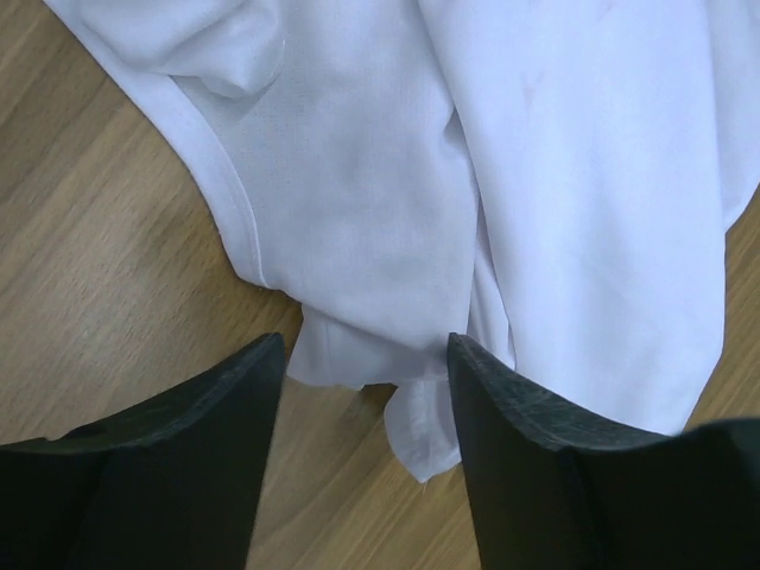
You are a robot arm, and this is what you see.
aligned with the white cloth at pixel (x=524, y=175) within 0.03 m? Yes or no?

no

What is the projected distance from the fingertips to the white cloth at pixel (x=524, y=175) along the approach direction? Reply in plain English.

To be level with the white cloth at pixel (x=524, y=175), the gripper must still advance 4.5 cm.

